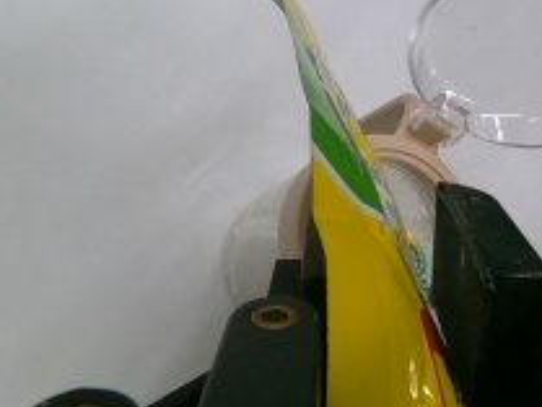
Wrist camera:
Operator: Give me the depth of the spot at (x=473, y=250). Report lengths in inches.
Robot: 3.2in
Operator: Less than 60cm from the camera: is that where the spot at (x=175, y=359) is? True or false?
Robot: true
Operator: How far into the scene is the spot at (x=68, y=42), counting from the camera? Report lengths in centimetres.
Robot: 27.1cm
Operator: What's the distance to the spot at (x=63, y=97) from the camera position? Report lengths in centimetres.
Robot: 26.5cm
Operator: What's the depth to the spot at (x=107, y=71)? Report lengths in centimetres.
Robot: 27.4cm
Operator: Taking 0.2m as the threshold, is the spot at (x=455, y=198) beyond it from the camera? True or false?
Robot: false
